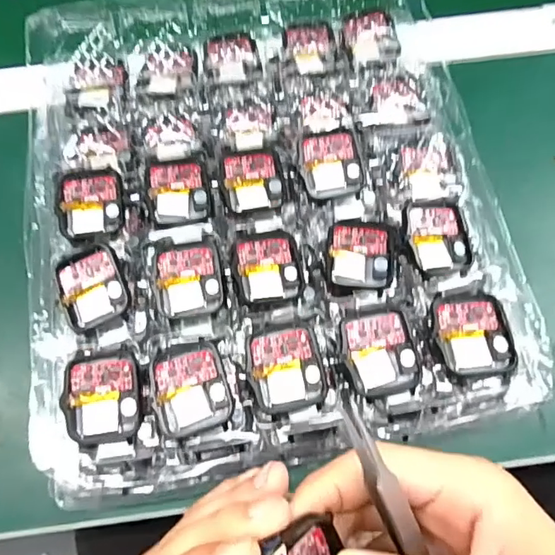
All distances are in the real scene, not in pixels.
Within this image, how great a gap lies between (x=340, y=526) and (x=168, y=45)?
298 millimetres

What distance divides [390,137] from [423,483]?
0.671 feet

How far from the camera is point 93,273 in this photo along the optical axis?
0.28 meters

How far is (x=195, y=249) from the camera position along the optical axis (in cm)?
28.4

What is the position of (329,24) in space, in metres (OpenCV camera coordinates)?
(0.036, -0.177, 0.335)

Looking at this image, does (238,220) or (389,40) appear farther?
(389,40)

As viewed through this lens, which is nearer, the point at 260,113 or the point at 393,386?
the point at 393,386

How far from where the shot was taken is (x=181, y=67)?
32.7 cm

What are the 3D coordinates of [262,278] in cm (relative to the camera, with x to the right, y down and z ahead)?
(-0.9, -0.1, 28.1)

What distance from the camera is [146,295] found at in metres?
0.28

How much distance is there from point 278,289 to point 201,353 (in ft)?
0.18

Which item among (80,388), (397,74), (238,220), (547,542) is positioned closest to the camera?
(547,542)

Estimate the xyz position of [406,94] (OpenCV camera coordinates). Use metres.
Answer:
(0.083, -0.120, 0.319)

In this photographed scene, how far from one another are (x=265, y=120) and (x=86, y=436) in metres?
0.21

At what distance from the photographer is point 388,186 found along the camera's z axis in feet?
1.01

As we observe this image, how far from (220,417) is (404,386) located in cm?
9.6

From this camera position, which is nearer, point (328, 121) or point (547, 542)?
point (547, 542)

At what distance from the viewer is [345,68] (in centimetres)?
32.1

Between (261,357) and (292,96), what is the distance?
17.1cm

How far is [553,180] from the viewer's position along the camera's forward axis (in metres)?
0.38

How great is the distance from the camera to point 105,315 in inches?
10.72

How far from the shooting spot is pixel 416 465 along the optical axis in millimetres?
191

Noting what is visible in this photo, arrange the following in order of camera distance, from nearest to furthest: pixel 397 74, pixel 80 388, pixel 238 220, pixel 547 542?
pixel 547 542, pixel 80 388, pixel 238 220, pixel 397 74
